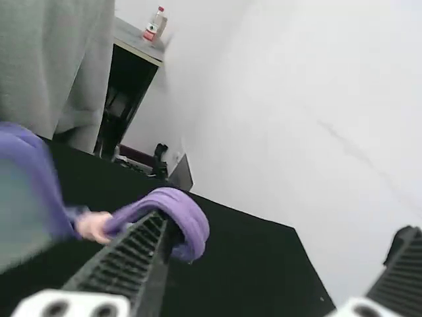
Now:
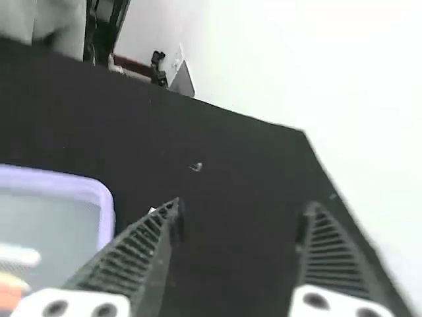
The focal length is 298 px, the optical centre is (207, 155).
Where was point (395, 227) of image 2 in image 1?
out of view
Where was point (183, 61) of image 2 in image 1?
[184, 154]
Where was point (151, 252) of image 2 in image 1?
on the gripper
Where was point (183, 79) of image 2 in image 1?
[183, 170]
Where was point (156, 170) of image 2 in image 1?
hidden
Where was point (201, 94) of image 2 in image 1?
[199, 185]
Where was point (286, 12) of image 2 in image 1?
[276, 121]
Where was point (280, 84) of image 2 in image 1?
[272, 182]
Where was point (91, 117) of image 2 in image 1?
[99, 207]
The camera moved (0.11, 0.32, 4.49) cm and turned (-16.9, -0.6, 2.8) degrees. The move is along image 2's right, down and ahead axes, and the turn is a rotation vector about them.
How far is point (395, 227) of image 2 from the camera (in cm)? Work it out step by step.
In image 1: out of view, so can't triangulate
Depth ≈ 49.3 cm
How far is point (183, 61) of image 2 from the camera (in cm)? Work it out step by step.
In image 1: (184, 154)
Lens distortion: small
Without the rotation = (184, 154) rotated by (16.9, 0.6, -2.8) degrees = (184, 65)
Parallax in y = 65 − 61 = 4 px, too small to triangulate
Depth ≈ 134.3 cm
